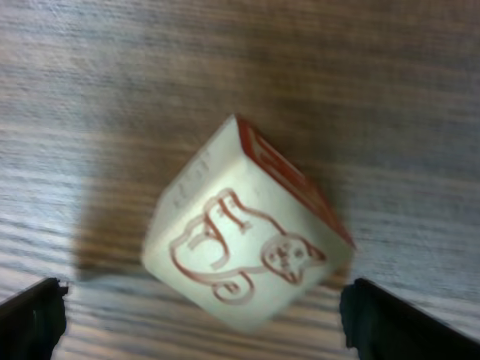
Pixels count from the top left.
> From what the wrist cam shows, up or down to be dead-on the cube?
Up
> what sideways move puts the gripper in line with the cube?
Right 9 mm
